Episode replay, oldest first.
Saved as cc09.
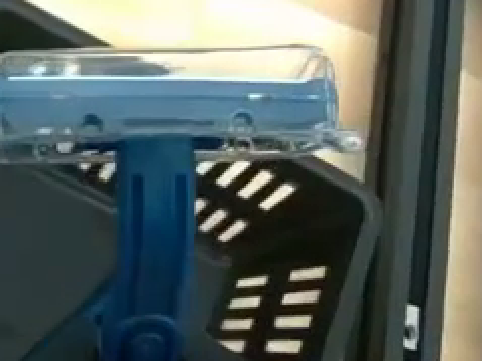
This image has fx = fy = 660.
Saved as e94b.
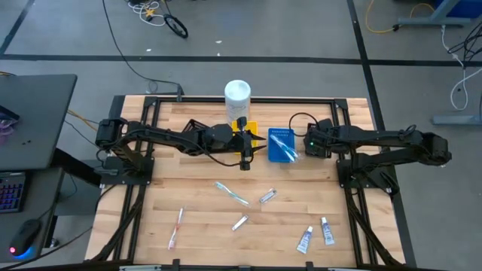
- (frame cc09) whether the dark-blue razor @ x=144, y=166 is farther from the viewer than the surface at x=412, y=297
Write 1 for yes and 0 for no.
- 0
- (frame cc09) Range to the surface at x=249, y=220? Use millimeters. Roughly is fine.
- 195 millimetres
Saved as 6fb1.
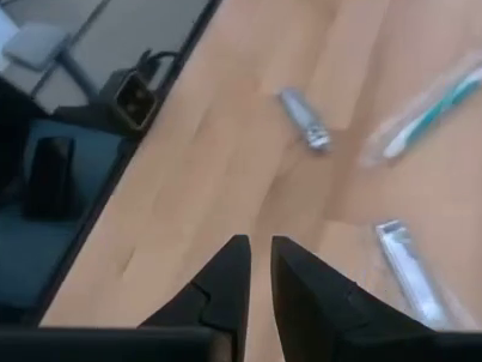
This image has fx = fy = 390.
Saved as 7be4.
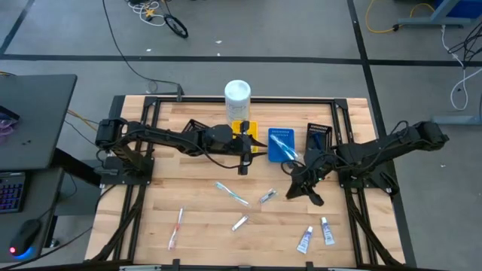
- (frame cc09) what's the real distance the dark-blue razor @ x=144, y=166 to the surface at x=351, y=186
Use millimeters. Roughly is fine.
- 108 millimetres
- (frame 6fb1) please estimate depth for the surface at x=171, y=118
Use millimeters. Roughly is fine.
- 388 millimetres
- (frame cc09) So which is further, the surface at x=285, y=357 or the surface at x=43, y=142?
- the surface at x=285, y=357
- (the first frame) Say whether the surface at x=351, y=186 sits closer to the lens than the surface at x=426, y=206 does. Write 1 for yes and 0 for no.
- 1
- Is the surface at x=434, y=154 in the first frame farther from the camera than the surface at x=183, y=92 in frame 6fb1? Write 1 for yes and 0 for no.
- 0
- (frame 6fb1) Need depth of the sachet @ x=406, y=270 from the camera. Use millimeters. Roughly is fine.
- 231 millimetres
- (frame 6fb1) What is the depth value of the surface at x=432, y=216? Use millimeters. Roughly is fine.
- 252 millimetres
